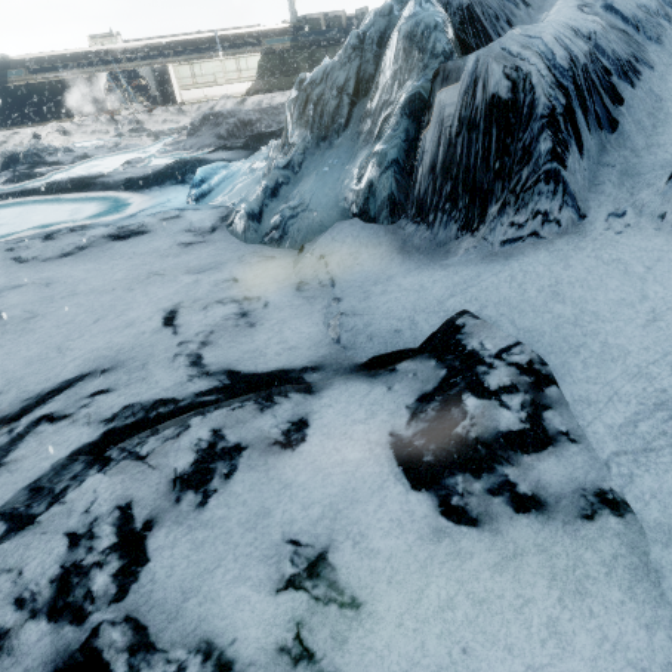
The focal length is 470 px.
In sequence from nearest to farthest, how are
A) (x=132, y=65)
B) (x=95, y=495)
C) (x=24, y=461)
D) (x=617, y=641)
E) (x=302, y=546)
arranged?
1. (x=617, y=641)
2. (x=302, y=546)
3. (x=95, y=495)
4. (x=24, y=461)
5. (x=132, y=65)

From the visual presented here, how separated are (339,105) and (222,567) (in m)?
9.94

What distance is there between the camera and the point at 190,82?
37.8 metres

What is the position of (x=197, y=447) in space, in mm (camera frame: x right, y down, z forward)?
(-1295, 1049, 4428)

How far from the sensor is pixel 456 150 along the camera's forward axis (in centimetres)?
728

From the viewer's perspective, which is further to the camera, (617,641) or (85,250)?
(85,250)

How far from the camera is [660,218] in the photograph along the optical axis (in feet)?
18.3

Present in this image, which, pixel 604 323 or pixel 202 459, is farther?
pixel 604 323

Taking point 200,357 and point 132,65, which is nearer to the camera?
point 200,357

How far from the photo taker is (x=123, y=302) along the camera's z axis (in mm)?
8690

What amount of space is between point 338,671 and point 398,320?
412cm

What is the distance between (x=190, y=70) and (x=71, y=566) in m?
41.8

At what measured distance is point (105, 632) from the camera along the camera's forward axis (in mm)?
3154

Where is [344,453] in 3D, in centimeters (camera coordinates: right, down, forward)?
(8, 110, 441)

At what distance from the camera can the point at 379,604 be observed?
10.7ft

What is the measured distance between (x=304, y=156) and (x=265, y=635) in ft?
32.4

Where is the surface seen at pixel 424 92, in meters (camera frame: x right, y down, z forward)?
(1.54, -4.25, 8.32)

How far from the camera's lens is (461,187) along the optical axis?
24.0 ft

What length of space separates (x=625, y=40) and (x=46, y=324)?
1059 centimetres

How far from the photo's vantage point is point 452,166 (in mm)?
7399

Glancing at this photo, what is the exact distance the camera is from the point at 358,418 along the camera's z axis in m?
4.77

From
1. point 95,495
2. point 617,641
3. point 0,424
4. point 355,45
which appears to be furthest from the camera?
point 355,45

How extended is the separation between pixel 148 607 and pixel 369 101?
33.1 feet
